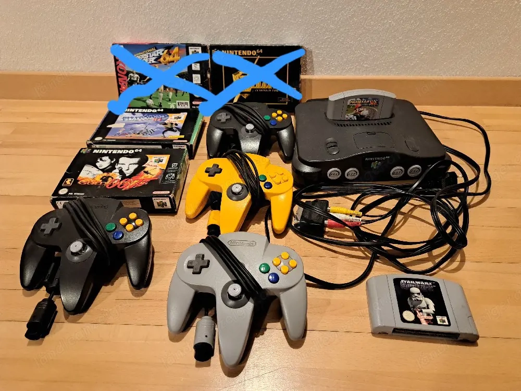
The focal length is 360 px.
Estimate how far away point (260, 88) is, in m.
0.73
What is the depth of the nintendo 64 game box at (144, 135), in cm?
69.5
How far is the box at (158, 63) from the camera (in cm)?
75.0
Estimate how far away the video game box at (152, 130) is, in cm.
69.5
